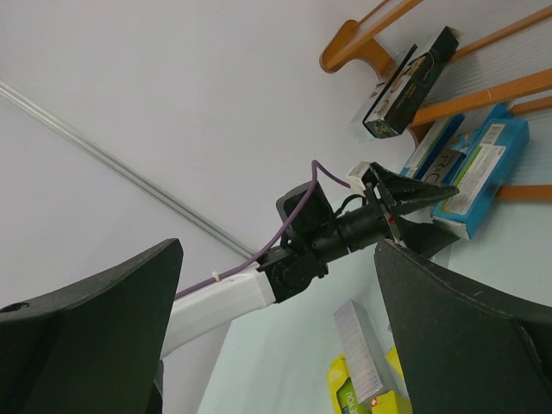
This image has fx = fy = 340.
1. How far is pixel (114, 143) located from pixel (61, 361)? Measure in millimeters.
1076 millimeters.
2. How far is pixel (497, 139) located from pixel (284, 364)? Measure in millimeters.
563 millimeters.
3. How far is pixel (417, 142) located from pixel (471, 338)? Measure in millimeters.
613 millimeters.
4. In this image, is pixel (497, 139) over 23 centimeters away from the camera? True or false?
True.
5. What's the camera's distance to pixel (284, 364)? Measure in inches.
26.9 inches.
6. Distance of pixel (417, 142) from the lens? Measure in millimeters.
627 millimeters.
